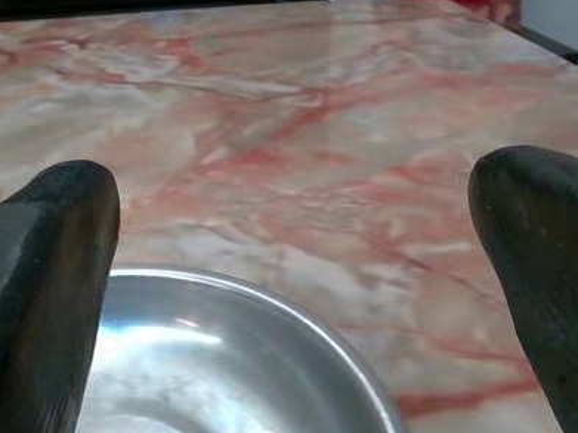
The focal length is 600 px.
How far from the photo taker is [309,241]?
1.062ft

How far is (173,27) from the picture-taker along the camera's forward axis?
0.754 meters

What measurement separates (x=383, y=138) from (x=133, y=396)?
27.9cm

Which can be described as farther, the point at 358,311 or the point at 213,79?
the point at 213,79

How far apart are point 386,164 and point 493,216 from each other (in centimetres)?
30.6

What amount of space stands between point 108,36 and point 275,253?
0.525m

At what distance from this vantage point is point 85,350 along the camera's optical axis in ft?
0.255

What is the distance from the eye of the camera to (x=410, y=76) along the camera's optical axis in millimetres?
559

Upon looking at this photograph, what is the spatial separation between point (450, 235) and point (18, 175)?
11.07 inches

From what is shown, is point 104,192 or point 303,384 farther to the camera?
point 303,384

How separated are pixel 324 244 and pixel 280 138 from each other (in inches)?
5.65

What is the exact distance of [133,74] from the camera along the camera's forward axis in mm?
580

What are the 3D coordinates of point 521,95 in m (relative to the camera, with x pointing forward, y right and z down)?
(0.512, 0.191, -0.101)

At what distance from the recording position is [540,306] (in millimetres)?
87

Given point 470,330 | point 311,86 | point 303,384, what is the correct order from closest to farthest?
point 303,384 < point 470,330 < point 311,86

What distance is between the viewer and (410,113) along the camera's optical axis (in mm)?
480

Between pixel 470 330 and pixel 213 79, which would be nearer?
pixel 470 330

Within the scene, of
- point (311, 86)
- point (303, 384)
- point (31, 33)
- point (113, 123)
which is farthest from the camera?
point (31, 33)

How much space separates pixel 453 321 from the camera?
270 mm

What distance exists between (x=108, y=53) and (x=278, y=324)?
0.512 meters

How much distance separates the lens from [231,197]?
0.366m

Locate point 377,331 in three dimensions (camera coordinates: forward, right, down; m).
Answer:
(0.263, 0.037, 0.050)

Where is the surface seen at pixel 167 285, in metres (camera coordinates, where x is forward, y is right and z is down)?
(0.244, -0.050, 0.029)
